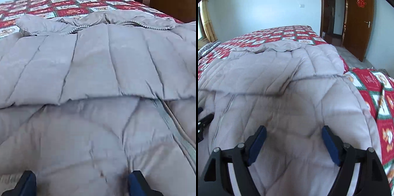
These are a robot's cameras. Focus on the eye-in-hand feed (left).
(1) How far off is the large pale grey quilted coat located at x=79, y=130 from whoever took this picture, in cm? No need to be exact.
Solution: Close to 13 centimetres.
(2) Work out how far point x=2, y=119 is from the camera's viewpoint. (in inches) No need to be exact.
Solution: Somewhere near 5 inches.
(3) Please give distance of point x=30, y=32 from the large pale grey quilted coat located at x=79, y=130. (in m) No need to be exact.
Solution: I get 0.20 metres.
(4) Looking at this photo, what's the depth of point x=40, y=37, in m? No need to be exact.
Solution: Looks like 0.24 metres.
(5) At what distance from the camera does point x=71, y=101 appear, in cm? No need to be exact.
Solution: Point x=71, y=101 sits about 15 centimetres away.
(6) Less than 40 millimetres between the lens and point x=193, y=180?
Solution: no
